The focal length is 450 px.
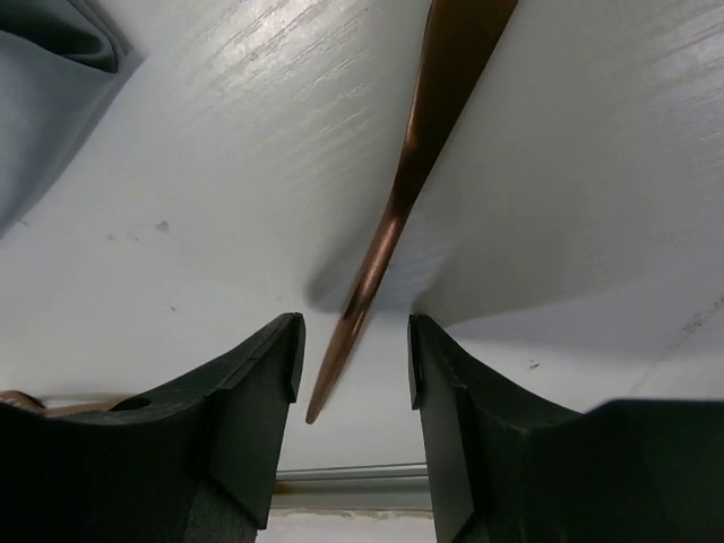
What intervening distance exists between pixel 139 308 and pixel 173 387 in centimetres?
11.8

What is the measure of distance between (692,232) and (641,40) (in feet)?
0.158

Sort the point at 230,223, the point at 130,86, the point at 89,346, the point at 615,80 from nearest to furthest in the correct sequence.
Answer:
the point at 615,80
the point at 130,86
the point at 230,223
the point at 89,346

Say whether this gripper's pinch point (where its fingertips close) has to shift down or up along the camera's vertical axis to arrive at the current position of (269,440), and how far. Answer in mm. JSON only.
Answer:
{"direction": "down", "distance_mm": 25}

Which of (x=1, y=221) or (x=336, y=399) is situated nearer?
(x=1, y=221)

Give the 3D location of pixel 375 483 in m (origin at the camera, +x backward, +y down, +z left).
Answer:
(-0.264, 0.129, -0.002)

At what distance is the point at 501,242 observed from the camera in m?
0.118

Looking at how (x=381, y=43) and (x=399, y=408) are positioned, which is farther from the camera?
(x=399, y=408)

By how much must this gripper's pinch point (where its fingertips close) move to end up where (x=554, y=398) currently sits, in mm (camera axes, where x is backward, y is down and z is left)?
(-10, 28, -72)

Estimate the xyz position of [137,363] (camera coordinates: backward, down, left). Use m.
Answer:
(-0.224, 0.049, 0.119)

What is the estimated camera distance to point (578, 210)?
0.106 m

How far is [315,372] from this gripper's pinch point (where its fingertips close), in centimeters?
4.9

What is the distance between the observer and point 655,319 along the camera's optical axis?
4.85 inches

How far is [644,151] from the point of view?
0.093 meters

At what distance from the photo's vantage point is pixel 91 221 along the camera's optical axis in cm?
15.5

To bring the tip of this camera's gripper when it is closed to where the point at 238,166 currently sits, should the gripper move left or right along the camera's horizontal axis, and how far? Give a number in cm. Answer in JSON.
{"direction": "left", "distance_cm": 3.1}

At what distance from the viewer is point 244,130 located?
4.49 inches

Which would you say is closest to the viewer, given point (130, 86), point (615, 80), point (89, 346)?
point (615, 80)

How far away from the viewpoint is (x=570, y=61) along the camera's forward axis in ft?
0.279

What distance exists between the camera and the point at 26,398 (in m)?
0.303

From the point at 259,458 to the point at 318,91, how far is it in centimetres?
8.7

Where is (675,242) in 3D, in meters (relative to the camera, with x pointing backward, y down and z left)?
(-0.106, -0.006, -0.073)

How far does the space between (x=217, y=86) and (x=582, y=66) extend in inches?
3.20

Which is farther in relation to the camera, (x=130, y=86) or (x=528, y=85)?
(x=130, y=86)

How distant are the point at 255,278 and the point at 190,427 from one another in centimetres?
9.2

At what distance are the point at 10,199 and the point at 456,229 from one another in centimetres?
14.9

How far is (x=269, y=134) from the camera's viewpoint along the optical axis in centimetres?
11.3
